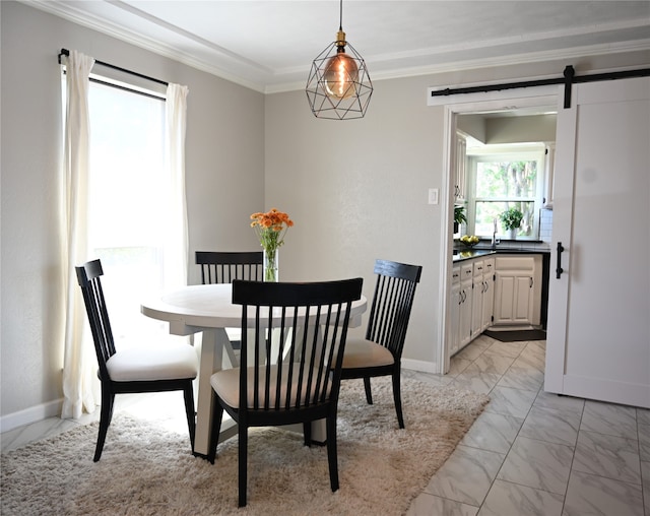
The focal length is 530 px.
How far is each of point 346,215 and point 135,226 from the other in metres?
1.77

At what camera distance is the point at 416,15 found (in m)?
3.21

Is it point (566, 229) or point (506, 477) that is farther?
point (566, 229)

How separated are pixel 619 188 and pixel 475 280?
1.84m

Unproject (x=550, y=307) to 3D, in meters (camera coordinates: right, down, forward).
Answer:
(1.57, 0.34, 3.71)

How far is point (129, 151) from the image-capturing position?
11.8 ft

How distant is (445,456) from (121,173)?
8.68 feet

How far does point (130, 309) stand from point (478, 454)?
2.40m

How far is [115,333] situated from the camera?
3564 millimetres

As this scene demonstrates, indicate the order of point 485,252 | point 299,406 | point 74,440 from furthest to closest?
1. point 485,252
2. point 74,440
3. point 299,406

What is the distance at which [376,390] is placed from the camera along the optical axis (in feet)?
12.1

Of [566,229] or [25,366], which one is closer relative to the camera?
[25,366]

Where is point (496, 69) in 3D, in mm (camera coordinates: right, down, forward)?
(1262, -1390, 3939)

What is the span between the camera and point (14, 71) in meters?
2.85

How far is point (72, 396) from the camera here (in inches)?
124

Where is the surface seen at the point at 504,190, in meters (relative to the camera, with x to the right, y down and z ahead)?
(2.27, -0.85, 6.75)

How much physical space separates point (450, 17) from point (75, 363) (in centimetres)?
306

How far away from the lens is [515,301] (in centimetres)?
586

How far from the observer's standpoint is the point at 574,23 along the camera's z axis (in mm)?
3287

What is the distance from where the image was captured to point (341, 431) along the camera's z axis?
2.98 metres

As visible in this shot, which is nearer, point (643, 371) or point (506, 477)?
point (506, 477)

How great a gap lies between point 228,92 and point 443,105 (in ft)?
5.80

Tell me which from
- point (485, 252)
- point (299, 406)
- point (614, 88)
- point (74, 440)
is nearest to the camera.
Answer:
point (299, 406)
